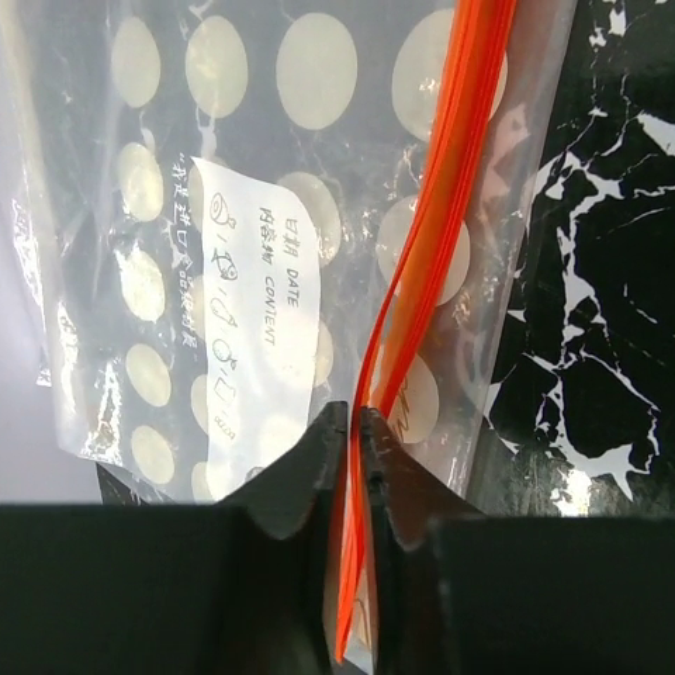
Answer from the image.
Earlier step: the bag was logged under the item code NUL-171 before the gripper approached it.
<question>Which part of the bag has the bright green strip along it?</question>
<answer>The strip is orange, not green; it runs along the bag's closure edge.</answer>
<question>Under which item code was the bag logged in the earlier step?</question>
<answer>The bag was logged under the item code NUL-171.</answer>
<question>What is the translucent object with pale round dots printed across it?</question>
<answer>A plastic zip bag.</answer>
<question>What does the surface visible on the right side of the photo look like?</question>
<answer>It is a glossy black surface with white, marble-like veining.</answer>
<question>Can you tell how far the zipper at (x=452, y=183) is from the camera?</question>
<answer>12.7 centimetres</answer>
